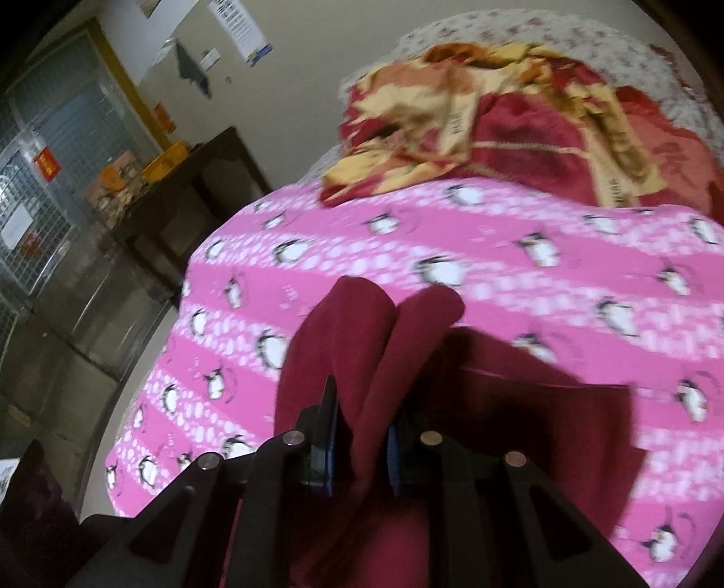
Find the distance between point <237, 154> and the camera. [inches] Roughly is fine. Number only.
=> 56
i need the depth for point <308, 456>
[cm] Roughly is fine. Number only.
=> 7
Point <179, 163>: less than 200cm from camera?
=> yes
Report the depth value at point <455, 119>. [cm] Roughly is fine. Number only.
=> 45
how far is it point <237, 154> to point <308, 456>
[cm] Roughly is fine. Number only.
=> 185
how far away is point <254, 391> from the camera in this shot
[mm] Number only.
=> 323
